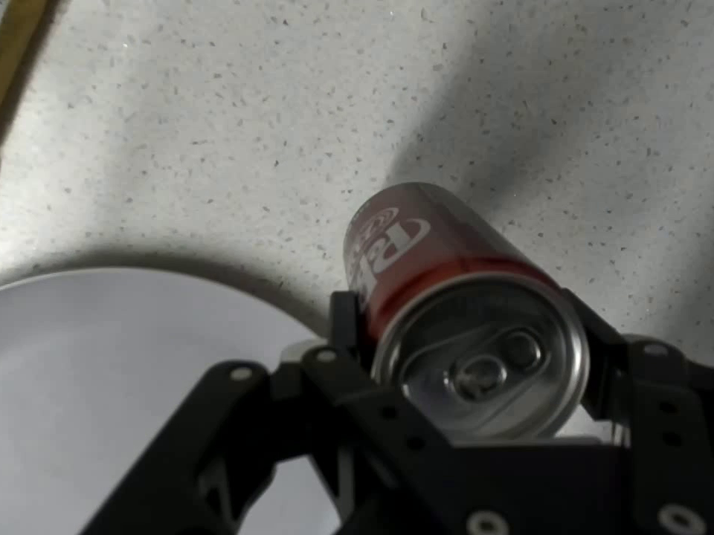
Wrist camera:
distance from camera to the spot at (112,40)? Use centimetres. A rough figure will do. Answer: The spot at (112,40) sits about 22 centimetres away.
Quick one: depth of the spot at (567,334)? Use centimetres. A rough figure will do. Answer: 14 centimetres from the camera.
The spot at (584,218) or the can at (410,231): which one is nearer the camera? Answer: The can at (410,231).
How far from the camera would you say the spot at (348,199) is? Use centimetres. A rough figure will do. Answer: Approximately 26 centimetres.
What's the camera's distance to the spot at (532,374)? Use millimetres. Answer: Its depth is about 140 millimetres.
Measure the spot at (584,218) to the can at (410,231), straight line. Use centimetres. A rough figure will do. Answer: Just about 16 centimetres.
